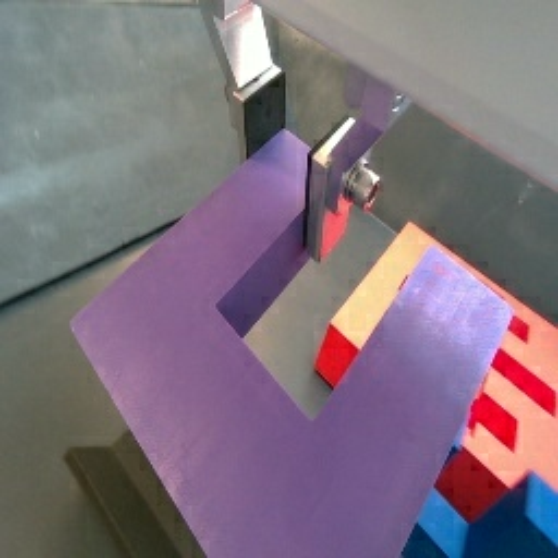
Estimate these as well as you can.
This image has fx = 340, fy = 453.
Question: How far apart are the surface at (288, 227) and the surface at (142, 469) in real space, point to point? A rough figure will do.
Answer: I get 0.19 m.

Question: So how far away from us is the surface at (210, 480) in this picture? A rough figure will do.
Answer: About 0.09 m.

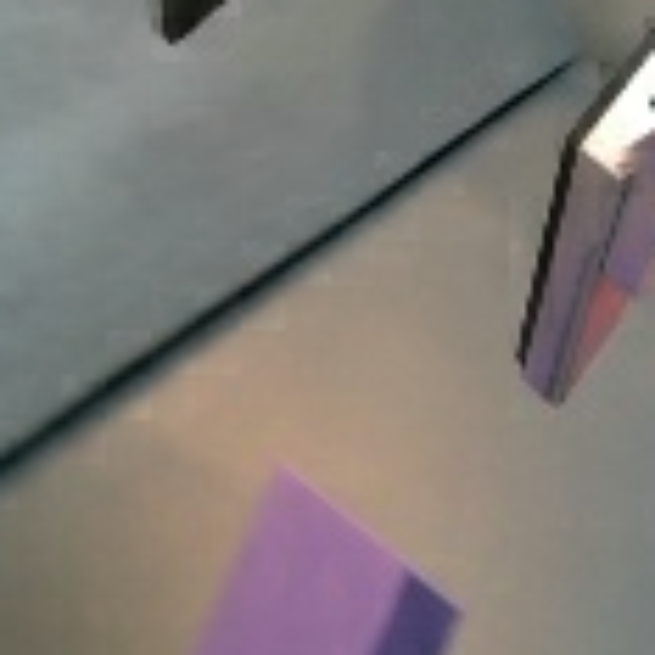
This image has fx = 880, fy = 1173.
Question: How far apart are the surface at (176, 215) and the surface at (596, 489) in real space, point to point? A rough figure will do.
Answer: I get 0.18 m.

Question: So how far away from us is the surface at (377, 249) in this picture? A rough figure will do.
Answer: About 0.40 m.

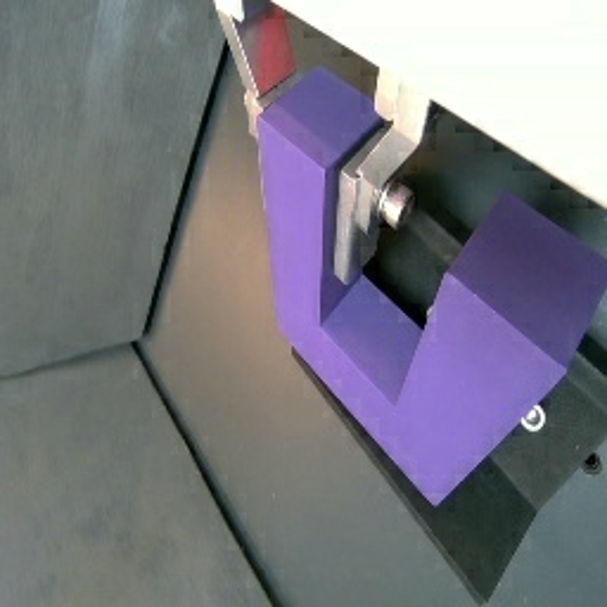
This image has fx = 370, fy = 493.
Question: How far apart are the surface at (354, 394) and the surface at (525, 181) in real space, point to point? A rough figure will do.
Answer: I get 0.10 m.

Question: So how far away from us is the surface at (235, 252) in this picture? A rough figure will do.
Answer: About 0.27 m.

